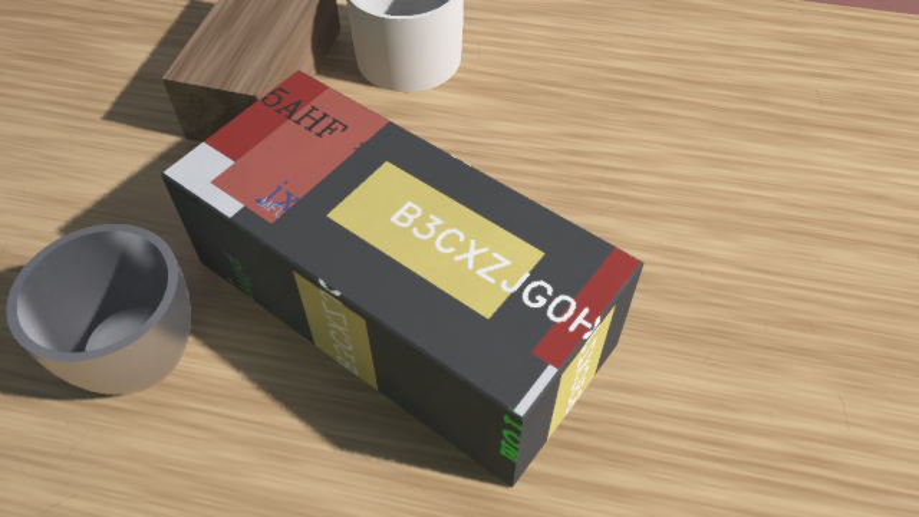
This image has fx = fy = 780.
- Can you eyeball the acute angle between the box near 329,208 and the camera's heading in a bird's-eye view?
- 53 degrees
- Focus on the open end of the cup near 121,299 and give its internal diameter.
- 4.5 cm
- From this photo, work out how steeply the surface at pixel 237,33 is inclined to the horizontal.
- 0 degrees
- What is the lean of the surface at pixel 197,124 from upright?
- 0 degrees
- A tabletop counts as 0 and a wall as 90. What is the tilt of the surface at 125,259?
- 83 degrees
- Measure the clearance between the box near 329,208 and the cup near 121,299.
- 1.3 cm
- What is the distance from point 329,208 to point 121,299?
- 8.9 cm
